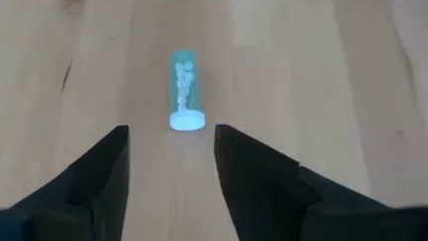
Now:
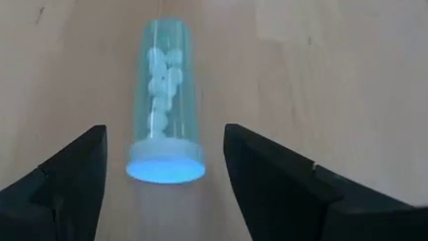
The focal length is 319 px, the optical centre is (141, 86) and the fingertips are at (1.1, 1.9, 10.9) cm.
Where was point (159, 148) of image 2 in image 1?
[184, 115]
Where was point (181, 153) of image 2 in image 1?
[194, 117]
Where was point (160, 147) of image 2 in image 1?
[184, 113]
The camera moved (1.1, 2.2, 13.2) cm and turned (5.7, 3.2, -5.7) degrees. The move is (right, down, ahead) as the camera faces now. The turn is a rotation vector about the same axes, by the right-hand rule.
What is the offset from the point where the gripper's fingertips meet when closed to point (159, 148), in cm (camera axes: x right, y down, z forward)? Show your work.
Match in image 1: (184, 115)
Lens distortion: small
Corrected for the turn = (184, 115) rotated by (-5.7, -3.2, 5.7) degrees = (162, 150)
Parallax in x = 162 − 159 = 3 px, too small to triangulate
Depth ≈ 9.8 cm
Right of the camera = (x − centre x) × depth / focal length = (159 − 141) × 9.8 / 319 = 0.6 cm
Down from the camera = (y − centre y) × depth / focal length = (148 − 86) × 9.8 / 319 = 1.9 cm
From the fingertips = (right, down, depth) − fingertips = (0.6, 1.9, 9.8) − (1.1, 1.9, 10.9) = (-0.5, 0.0, -1.1) cm
If I closed now, would that point be between the fingertips? yes
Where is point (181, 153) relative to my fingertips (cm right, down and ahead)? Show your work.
Match in image 1: (194, 117)
Lens distortion: small
Corrected for the turn = (194, 117) rotated by (-5.7, -3.2, 5.7) degrees = (172, 153)
Parallax in x = 172 − 181 = -9 px, too small to triangulate
Depth ≈ 9.8 cm
Right of the camera = (x − centre x) × depth / focal length = (181 − 141) × 9.8 / 319 = 1.2 cm
Down from the camera = (y − centre y) × depth / focal length = (153 − 86) × 9.8 / 319 = 2.1 cm
From the fingertips = (right, down, depth) − fingertips = (1.2, 2.1, 9.8) − (1.1, 1.9, 10.9) = (0.1, 0.2, -1.1) cm
If I closed now, would that point be between the fingertips? yes
